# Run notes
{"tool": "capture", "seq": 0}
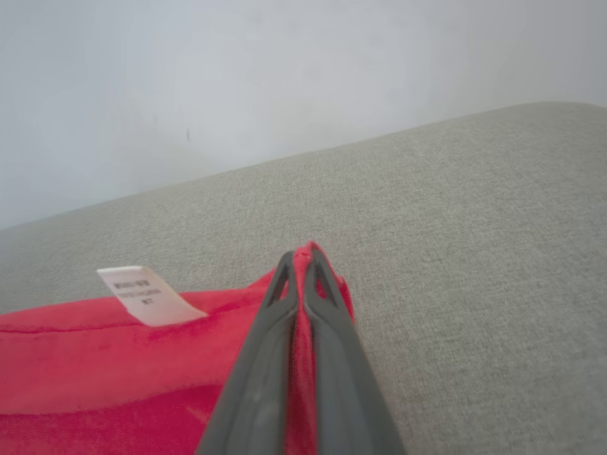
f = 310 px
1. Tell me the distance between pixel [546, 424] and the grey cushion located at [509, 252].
It comes to 8.7 cm.
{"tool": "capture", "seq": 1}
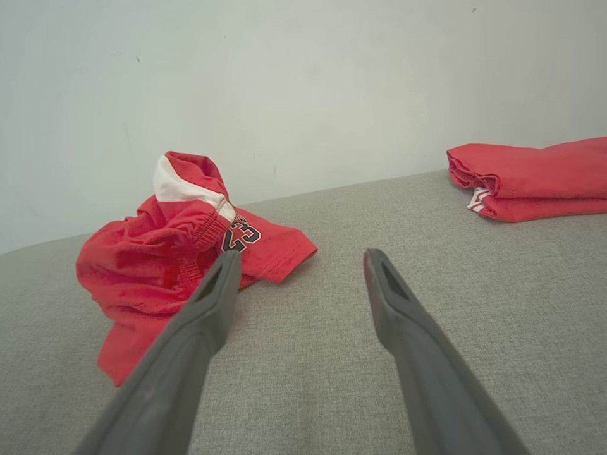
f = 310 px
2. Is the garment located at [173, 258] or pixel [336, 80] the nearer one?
The garment located at [173, 258] is nearer the lens.
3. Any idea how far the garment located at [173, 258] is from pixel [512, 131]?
Roughly 61.8 cm.
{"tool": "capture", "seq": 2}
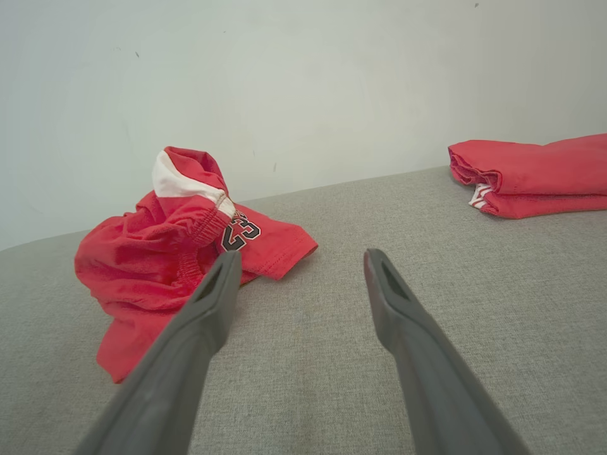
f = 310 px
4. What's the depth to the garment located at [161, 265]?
The camera is 22.3 cm from the garment located at [161, 265].
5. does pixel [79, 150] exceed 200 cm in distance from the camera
no
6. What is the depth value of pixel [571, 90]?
Roughly 52.4 cm.
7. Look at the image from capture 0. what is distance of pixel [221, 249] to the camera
Around 21.7 cm.
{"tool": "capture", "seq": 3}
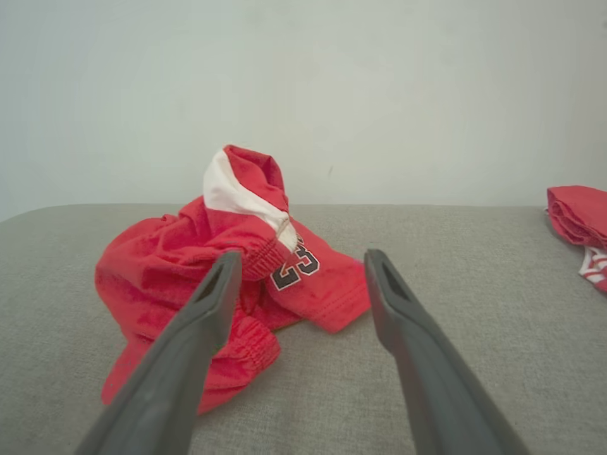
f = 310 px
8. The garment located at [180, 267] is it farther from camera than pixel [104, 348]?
no
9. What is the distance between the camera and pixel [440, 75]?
Somewhere near 46.6 cm.
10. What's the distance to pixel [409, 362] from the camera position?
6.9 cm or so.
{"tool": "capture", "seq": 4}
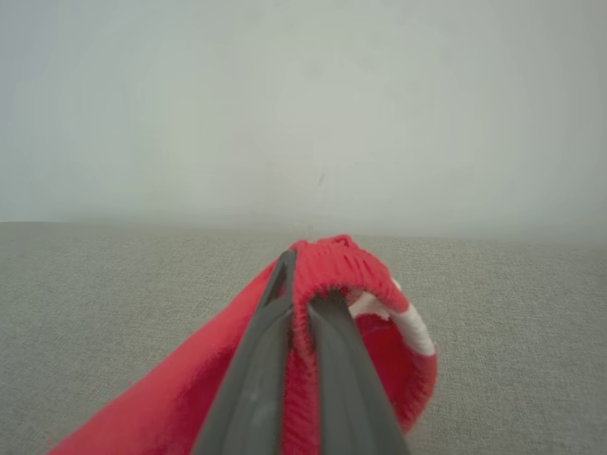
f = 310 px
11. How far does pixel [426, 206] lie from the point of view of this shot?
Depth: 41.5 cm.
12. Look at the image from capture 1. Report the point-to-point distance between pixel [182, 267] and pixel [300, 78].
I'd say 44.5 cm.
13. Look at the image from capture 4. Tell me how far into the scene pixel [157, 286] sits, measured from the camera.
27.1 cm, roughly.
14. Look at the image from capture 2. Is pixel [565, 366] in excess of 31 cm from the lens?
no
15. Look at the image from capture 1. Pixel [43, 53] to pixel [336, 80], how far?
That's roughly 53.2 cm.
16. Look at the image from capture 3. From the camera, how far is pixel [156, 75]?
It's 57.9 cm away.
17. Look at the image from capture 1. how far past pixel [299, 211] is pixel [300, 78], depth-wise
15.0 cm.
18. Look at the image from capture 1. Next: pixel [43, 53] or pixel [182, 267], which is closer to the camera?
Pixel [182, 267], I think.
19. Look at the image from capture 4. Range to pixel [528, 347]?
It's 16.9 cm away.
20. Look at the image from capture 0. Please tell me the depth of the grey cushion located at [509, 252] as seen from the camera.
16.1 cm or so.
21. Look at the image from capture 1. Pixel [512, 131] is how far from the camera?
I'd estimate 56.3 cm.
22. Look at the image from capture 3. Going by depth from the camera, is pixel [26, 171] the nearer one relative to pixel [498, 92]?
no
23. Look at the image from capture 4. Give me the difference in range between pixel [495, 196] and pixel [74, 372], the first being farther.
Pixel [495, 196] is farther by 18.0 cm.
